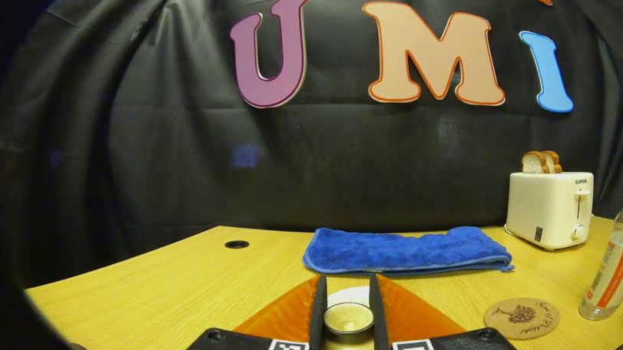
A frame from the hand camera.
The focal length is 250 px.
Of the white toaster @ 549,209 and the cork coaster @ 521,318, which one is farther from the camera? the white toaster
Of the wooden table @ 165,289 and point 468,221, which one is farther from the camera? point 468,221
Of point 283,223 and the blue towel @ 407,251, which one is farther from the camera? point 283,223
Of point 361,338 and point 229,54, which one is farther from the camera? point 229,54
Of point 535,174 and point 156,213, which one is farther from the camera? point 156,213
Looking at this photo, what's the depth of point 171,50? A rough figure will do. 57 centimetres
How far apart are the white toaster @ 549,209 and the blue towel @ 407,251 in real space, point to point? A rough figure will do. 28 centimetres
